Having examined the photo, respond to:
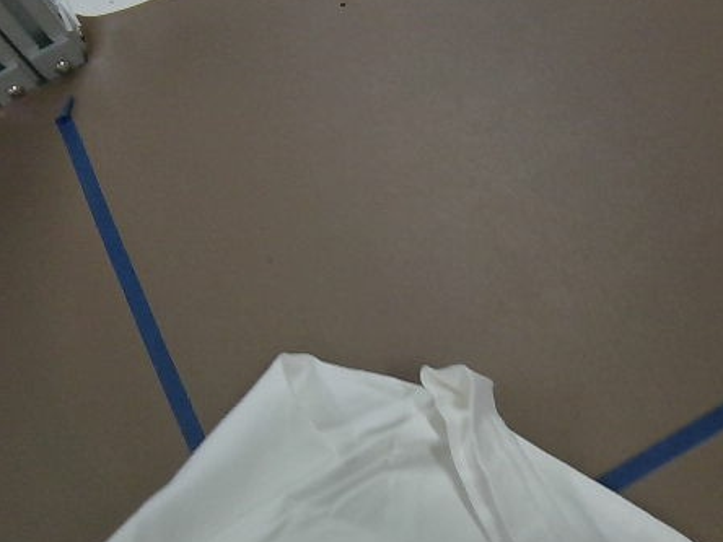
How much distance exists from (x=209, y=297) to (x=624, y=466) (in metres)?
0.23

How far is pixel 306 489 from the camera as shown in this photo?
0.35 meters

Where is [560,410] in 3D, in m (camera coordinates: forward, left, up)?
(0.347, -0.094, -0.066)

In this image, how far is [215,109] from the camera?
0.47 m

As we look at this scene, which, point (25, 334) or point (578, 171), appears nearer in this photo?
point (578, 171)

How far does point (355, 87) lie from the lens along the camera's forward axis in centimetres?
45.2

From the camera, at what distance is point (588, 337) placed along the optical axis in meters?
0.36

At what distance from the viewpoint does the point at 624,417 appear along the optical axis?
1.114 feet

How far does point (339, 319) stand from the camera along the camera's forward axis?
39.1cm

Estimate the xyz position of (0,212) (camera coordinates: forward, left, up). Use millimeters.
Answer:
(465, 213, 34)

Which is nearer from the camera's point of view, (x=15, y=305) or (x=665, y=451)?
(x=665, y=451)

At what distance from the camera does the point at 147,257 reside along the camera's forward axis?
0.43 m

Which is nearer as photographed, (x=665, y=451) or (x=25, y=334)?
(x=665, y=451)

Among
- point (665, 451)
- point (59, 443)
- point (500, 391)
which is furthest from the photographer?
point (59, 443)

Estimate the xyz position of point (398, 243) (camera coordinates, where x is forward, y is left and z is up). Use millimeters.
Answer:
(403, -20, 15)

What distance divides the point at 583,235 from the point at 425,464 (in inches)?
5.62

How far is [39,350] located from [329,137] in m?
0.20

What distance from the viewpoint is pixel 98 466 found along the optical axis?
384 mm

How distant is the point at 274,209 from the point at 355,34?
12.5cm

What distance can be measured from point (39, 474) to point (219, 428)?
96 millimetres

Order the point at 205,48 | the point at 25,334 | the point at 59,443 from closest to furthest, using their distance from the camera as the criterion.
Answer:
1. the point at 59,443
2. the point at 25,334
3. the point at 205,48

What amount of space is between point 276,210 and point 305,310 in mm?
64

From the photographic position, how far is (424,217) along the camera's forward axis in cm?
40.6
